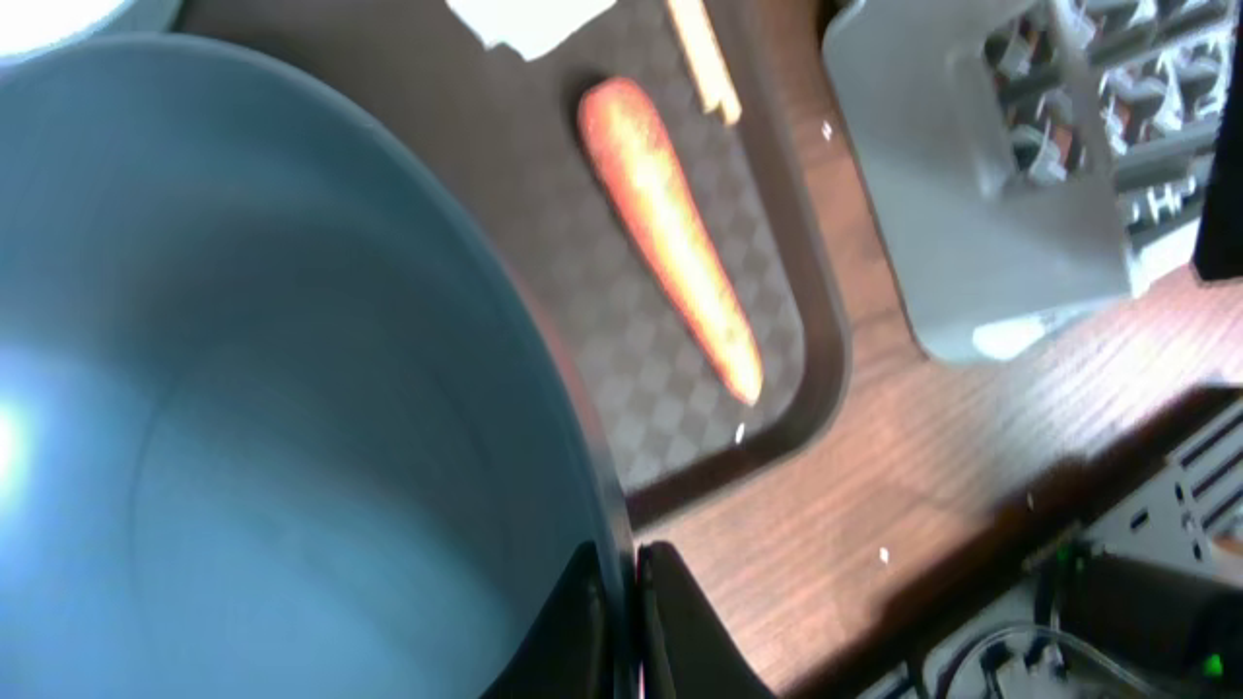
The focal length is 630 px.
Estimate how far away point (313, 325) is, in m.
0.12
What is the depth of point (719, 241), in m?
0.27
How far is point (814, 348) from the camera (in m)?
0.28
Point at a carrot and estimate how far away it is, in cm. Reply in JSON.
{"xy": [632, 154], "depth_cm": 22.6}
